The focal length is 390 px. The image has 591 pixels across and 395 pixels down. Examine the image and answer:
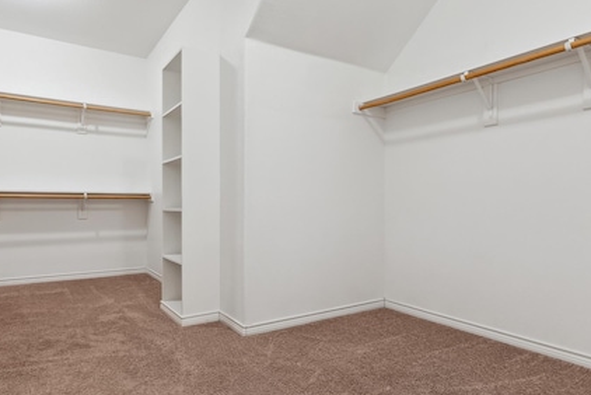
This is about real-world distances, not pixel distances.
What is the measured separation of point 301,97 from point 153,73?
2450 mm

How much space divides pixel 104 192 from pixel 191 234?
78.9 inches

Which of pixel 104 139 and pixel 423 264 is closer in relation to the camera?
pixel 423 264

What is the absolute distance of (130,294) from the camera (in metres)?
3.45

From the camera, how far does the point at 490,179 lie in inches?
93.9

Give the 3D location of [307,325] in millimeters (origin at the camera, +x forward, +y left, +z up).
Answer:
(2619, -80, -868)

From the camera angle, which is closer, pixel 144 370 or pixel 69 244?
pixel 144 370

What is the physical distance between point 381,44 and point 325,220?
136 cm

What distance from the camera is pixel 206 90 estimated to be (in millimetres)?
2763

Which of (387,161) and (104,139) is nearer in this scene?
(387,161)

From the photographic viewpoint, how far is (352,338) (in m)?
2.37

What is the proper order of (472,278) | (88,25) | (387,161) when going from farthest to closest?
(88,25) → (387,161) → (472,278)

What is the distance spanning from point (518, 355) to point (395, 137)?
5.40 ft

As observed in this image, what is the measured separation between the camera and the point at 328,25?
2634 mm

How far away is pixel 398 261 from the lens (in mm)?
2964

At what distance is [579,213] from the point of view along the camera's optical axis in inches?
78.3

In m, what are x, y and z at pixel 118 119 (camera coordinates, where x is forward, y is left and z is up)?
(4.41, 2.00, 0.87)

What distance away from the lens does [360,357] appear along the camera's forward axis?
6.79 ft

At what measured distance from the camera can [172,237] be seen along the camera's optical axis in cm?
307

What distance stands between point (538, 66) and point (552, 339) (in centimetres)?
148

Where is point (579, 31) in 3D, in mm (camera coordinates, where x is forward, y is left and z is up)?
(2012, -1447, 845)

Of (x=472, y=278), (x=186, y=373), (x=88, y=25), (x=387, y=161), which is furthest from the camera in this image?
(x=88, y=25)

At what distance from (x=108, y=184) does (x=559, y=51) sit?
4183mm
